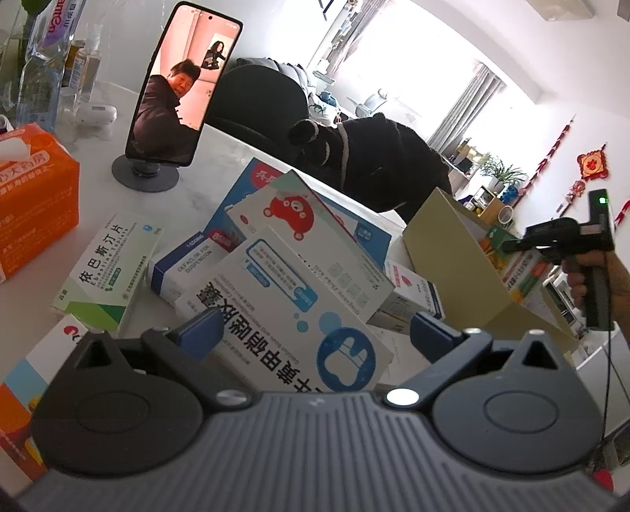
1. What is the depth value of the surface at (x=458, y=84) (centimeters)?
375.3 centimeters
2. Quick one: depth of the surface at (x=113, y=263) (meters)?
0.168 meters
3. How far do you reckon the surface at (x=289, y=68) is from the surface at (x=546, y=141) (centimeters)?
304.1 centimeters
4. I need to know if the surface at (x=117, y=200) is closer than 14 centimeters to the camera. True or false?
False
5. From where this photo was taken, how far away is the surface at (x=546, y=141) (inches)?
100.7 inches
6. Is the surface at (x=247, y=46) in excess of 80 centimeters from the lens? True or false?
True
